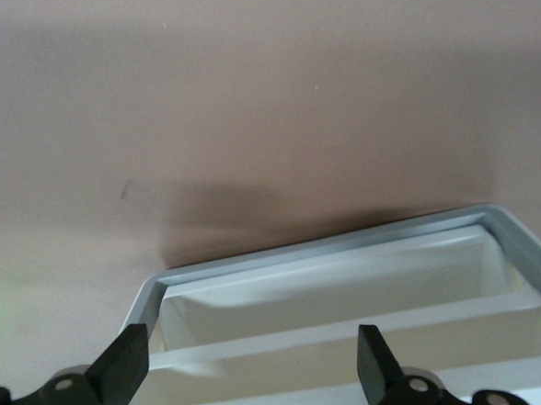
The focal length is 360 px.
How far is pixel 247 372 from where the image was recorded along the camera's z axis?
22.6 cm

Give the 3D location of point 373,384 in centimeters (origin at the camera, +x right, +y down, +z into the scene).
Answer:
(3.7, 6.5, 12.5)

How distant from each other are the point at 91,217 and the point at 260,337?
6.57 inches

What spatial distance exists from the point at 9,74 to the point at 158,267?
0.571ft

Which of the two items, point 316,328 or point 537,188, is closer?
point 316,328

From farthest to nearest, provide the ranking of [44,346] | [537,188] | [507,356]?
1. [44,346]
2. [537,188]
3. [507,356]

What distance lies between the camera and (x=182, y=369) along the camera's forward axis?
0.741 feet

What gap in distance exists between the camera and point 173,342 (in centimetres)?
28.5

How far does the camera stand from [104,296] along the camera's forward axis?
0.33 meters

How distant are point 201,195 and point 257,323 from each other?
121 millimetres

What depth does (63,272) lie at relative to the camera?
0.32 m

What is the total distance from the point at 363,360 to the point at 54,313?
32.6 centimetres

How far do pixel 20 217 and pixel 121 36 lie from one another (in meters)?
0.17

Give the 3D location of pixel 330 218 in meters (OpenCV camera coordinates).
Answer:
(0.047, 0.012, 0.277)

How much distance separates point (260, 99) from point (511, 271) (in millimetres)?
202

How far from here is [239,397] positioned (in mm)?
242

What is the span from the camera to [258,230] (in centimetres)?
28.5

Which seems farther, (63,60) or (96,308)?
(96,308)

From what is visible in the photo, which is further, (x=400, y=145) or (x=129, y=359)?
(x=400, y=145)

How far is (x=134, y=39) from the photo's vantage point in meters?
0.21

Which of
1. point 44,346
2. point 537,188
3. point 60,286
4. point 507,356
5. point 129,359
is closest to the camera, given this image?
point 129,359

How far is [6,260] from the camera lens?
1.024 ft

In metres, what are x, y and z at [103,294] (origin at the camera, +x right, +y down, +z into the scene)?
(-0.155, 0.085, 0.329)
